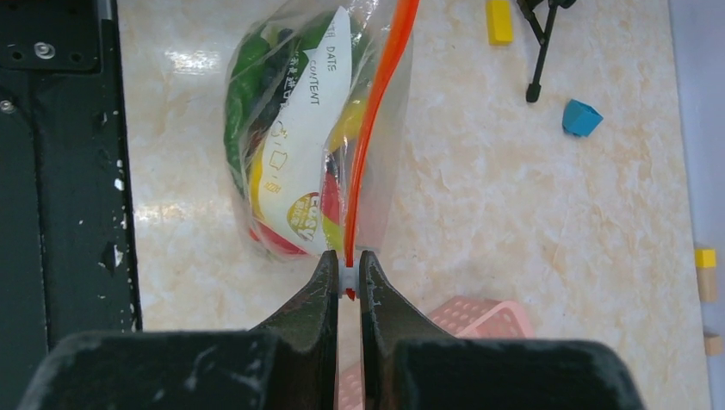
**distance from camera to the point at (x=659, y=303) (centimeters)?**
50.6 centimeters

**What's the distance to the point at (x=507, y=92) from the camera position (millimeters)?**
448 millimeters

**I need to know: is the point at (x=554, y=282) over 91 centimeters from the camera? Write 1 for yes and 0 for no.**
0

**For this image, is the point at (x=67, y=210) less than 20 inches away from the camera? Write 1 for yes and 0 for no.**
1

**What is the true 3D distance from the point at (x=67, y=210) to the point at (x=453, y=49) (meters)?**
0.415 meters

